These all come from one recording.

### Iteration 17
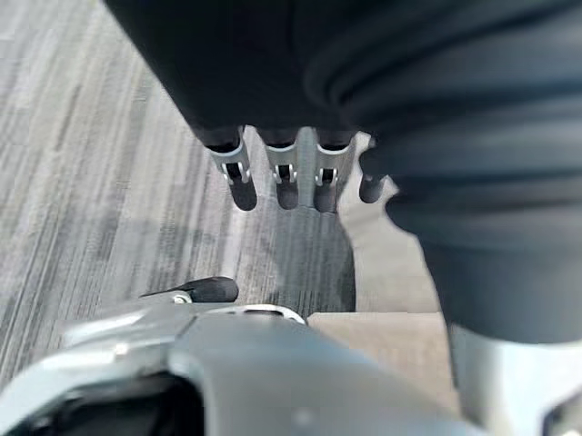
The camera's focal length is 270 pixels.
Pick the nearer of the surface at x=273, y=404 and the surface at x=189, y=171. surface at x=273, y=404
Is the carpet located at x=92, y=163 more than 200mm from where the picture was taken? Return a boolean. True
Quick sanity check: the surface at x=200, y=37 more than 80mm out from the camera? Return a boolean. False

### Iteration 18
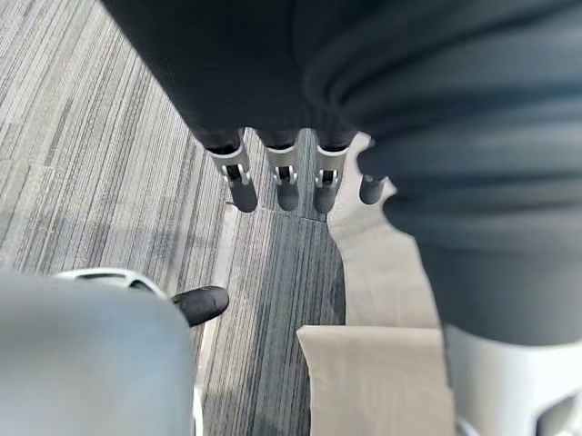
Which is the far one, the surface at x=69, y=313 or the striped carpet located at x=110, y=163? striped carpet located at x=110, y=163
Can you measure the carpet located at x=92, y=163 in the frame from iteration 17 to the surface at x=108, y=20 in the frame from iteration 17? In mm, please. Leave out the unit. 310
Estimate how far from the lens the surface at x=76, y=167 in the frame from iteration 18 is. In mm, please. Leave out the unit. 500
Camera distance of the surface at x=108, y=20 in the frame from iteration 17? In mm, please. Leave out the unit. 555
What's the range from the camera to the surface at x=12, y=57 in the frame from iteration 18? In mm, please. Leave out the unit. 511
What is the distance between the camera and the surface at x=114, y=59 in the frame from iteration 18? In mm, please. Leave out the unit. 566
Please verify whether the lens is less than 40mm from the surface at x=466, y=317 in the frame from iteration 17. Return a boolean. False
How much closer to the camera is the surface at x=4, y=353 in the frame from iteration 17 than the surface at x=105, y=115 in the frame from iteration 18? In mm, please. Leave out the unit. 116
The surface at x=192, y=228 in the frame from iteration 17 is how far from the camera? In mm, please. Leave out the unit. 527
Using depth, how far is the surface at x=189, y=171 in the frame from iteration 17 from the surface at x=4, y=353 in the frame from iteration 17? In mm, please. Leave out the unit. 410
